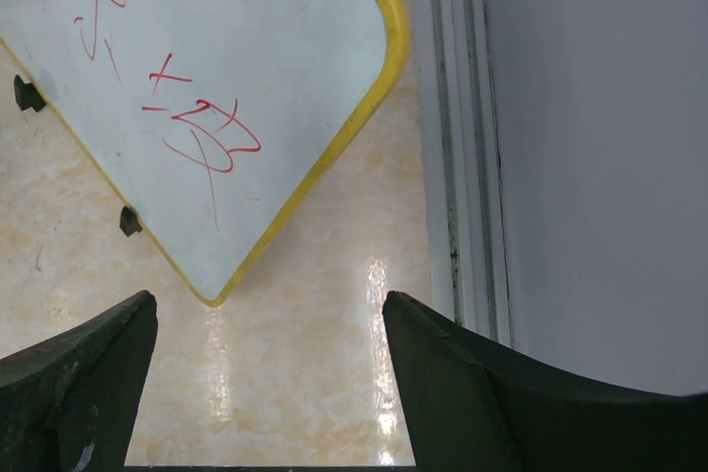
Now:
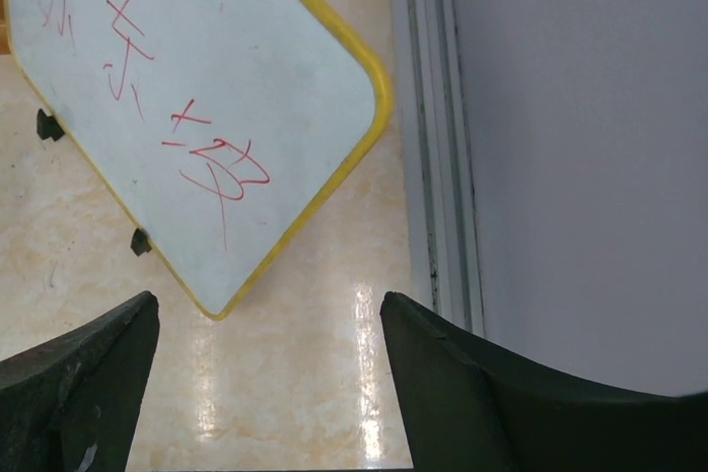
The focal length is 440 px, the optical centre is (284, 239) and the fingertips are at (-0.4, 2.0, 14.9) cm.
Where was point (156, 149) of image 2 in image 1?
[137, 116]
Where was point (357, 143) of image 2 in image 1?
[364, 96]
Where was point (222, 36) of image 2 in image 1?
out of view
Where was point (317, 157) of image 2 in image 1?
[316, 117]
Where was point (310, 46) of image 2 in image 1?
out of view
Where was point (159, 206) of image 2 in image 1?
[145, 181]
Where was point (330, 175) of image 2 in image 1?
[331, 139]
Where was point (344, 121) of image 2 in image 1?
[347, 69]
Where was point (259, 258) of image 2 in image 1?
[253, 239]
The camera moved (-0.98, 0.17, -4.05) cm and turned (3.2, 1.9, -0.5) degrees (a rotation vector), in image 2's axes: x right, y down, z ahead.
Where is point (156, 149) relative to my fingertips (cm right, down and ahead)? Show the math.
In image 1: (137, 116)
Lens distortion: small
Corrected for the turn = (137, 116) rotated by (-3.2, -1.9, 0.5) degrees = (124, 140)
Shift in x = 124 - 156 = -32 px
Pixels from centre = 124 - 284 = -160 px
Depth = (focal length × move right - pixels from centre × move ahead) / shift = (440 × (-0.98) - (-160) × (-4.05)) / (-32) = (-431.2 - 648) / (-32) = -1079.2 / (-32) = 33.7 cm
Right of the camera = (x - centre x) × depth / focal length = (156 - 284) × 33.7 / 440 = -9.8 cm
Down from the camera = (y - centre y) × depth / focal length = (149 - 239) × 33.7 / 440 = -6.9 cm
From the fingertips = (right, down, depth) - fingertips = (-9.8, -6.9, 33.7) - (-0.4, 2.0, 14.9) = (-9.4, -8.9, 18.8) cm
Between the fingers? no
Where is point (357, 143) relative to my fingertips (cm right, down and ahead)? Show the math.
In image 1: (364, 96)
Lens distortion: small
Corrected for the turn = (364, 96) rotated by (-3.2, -1.9, 0.5) degrees = (349, 124)
Shift in y = 124 - 143 = -19 px
Pixels from centre = 124 - 239 = -115 px
Depth = (focal length × move down - pixels from centre × move ahead) / shift = (440 × 0.17 - (-115) × (-4.05)) / (-19) = (74.8 - 465.75) / (-19) = -390.95 / (-19) = 20.6 cm
Right of the camera = (x - centre x) × depth / focal length = (357 - 284) × 20.6 / 440 = 3.4 cm
Down from the camera = (y - centre y) × depth / focal length = (143 - 239) × 20.6 / 440 = -4.5 cm
From the fingertips = (right, down, depth) - fingertips = (3.4, -4.5, 20.6) - (-0.4, 2.0, 14.9) = (3.8, -6.5, 5.7) cm
Between the fingers? no
